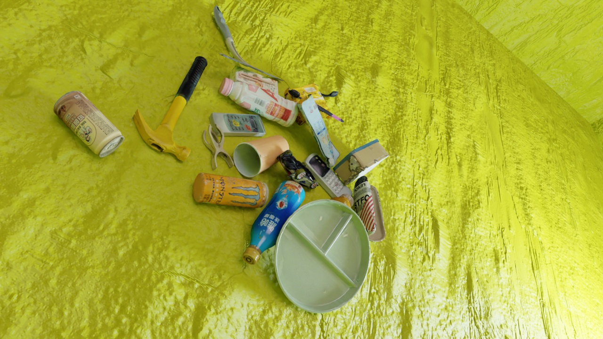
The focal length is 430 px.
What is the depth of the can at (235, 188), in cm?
87.5
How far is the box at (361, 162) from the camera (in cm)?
114.9
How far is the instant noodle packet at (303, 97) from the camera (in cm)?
118.8
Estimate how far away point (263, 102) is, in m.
1.03
